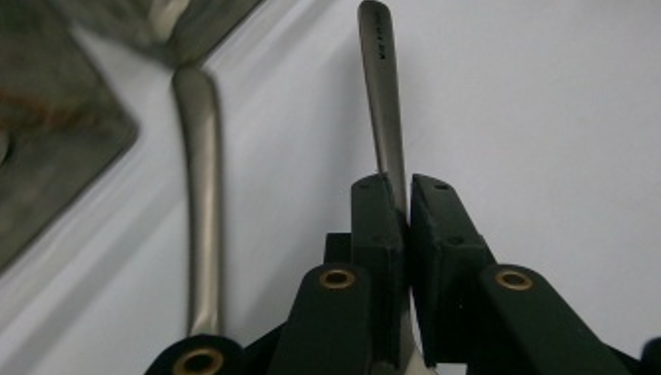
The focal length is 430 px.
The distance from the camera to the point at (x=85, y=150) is 155 millimetres.
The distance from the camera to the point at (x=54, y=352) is 137 millimetres.
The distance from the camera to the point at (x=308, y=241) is 148 millimetres.
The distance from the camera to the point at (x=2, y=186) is 134 millimetres.
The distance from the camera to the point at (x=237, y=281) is 143 millimetres.
